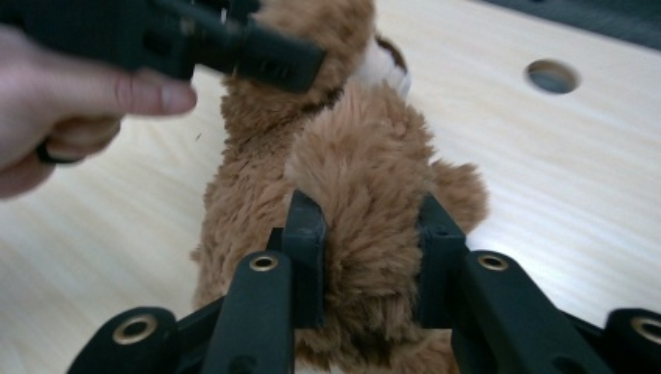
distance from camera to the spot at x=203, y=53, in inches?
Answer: The camera sees the spot at x=203, y=53 at a depth of 5.6 inches.
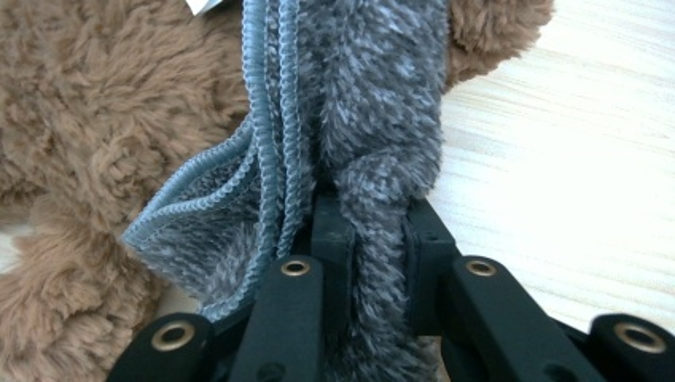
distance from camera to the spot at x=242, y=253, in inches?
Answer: The camera sees the spot at x=242, y=253 at a depth of 3.9 inches.
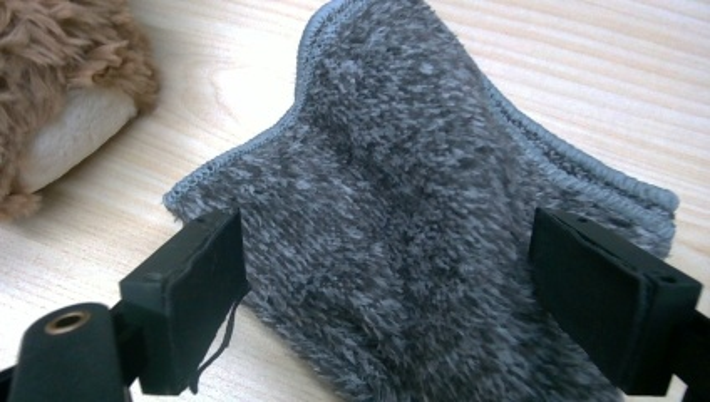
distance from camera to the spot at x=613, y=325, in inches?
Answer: The camera sees the spot at x=613, y=325 at a depth of 2.6 inches.
